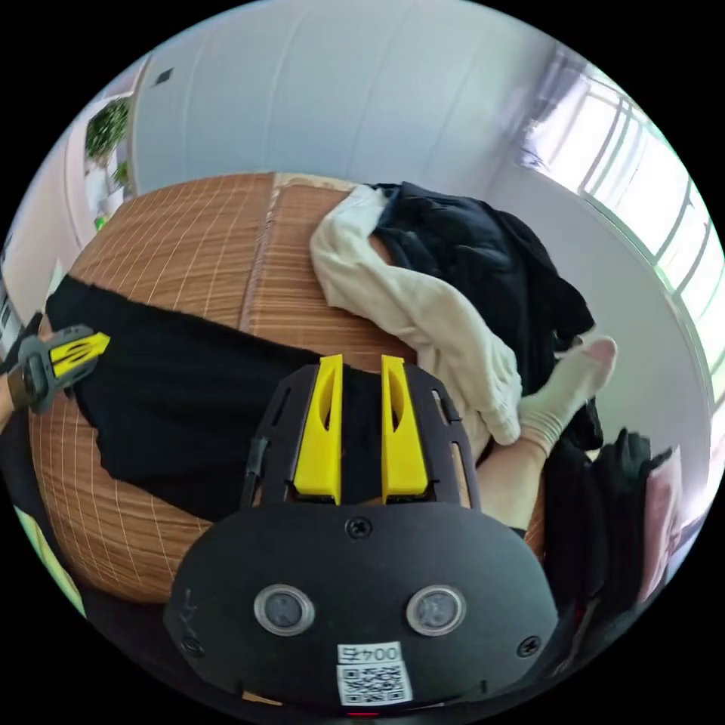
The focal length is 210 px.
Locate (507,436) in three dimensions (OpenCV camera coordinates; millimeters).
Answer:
(216, 103, 270)

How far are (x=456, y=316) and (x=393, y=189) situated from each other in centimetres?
87.7

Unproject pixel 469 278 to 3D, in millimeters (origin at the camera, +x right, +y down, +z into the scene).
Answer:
(258, -225, 464)

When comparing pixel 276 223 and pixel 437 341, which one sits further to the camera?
pixel 276 223

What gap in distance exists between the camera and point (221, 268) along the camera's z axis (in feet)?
1.27

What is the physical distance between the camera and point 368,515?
47mm

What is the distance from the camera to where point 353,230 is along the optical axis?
1.323ft

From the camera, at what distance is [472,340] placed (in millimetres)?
288

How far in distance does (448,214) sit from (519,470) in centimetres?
70.9

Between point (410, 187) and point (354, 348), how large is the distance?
0.94 metres

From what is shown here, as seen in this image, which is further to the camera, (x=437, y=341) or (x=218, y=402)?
(x=437, y=341)

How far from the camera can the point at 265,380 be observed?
28.0 cm

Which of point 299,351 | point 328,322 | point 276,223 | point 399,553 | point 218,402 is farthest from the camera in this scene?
point 276,223

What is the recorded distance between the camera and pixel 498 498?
9.03 inches

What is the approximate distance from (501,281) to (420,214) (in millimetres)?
409

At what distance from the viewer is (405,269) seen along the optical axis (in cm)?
35.5

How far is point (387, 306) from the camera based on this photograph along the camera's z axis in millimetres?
361

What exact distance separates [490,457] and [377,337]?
0.31m

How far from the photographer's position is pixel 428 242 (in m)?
0.56

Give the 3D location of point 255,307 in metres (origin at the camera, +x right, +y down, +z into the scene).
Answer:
(-0.211, -0.116, 0.361)

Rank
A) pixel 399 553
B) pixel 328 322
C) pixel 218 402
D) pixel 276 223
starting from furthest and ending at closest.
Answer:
pixel 276 223
pixel 328 322
pixel 218 402
pixel 399 553

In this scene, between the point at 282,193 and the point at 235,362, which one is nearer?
the point at 235,362

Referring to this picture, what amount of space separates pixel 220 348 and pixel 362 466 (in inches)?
10.92
